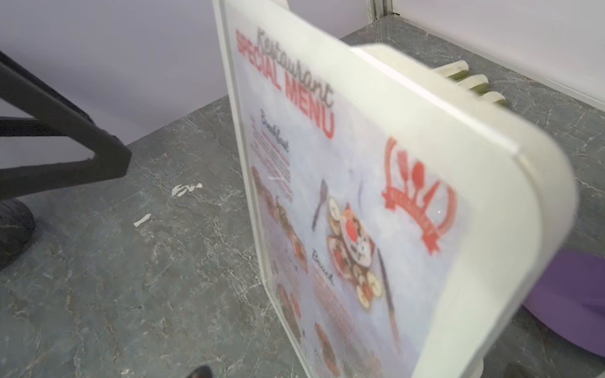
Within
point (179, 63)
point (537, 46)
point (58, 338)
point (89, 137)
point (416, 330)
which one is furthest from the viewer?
point (179, 63)

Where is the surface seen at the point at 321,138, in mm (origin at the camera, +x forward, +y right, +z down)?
(96, 7, -14)

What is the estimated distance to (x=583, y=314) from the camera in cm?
18.0

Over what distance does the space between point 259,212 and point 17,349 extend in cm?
28.1

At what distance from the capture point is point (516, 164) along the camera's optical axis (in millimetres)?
42

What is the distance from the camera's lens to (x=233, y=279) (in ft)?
0.989

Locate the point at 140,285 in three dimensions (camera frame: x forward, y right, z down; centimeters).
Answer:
(33.2, -15.0, 8.7)

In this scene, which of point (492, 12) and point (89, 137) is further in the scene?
point (492, 12)

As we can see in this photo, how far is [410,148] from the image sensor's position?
0.062m

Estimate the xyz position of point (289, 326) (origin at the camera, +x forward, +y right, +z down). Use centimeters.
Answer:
(24.1, -0.8, 9.7)

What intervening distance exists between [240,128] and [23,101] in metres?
0.085

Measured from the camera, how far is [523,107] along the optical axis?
329 millimetres

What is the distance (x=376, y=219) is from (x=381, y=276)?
17 millimetres

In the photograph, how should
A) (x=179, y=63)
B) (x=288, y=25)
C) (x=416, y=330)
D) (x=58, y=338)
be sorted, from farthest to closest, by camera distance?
(x=179, y=63), (x=58, y=338), (x=288, y=25), (x=416, y=330)

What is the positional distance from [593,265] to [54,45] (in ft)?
2.012

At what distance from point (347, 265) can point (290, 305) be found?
0.115m

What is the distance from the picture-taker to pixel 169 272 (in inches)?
13.03

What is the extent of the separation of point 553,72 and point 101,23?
1.854 feet

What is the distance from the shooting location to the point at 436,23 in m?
0.492

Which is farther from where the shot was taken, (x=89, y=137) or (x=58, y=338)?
(x=58, y=338)

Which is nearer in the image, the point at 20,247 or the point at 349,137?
the point at 349,137

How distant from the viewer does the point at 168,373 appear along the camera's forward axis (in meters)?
0.263

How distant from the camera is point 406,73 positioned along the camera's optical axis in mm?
61
